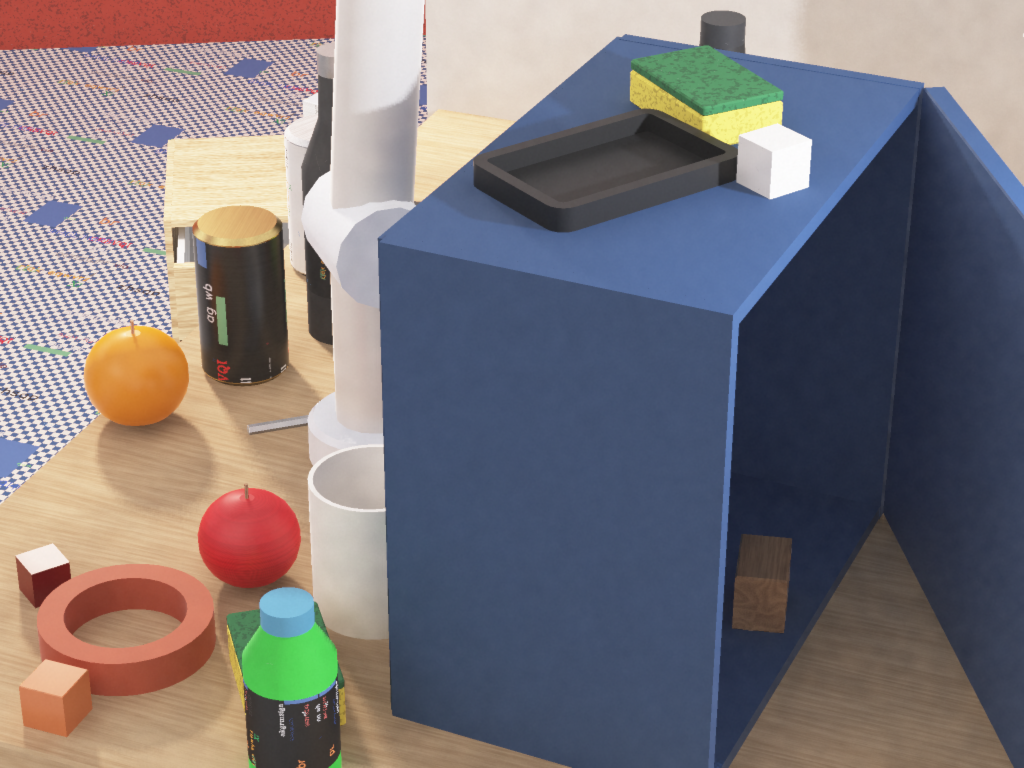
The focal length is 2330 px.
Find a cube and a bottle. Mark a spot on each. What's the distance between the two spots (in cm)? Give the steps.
Cube: at (55, 698), depth ≈ 136.2 cm
Bottle: at (291, 687), depth ≈ 128.7 cm
Offset in the image plane ≈ 14.6 cm
Depth offset = 136.2 − 128.7 = 7.5 cm
Total distance = √(offset in the image plane² + depth offset²) = √(14.6² + 7.5²) = 16.4 cm
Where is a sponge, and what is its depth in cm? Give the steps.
Location: (706, 92)
Edges: (633, 60), (781, 120)
Size in the image = √((781 − 633)² + (120 − 60)²) = 160 px
True size ≈ 10.0 cm
Distance from the camera = focal length × true size ÷ size in the image = 2330 × 10.0 ÷ 160 = 145.6 cm
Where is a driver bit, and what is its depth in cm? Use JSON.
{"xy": [277, 425], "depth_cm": 168.4}
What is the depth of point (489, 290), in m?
1.224
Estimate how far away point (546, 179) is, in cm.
130.6
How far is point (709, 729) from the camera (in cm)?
129.4
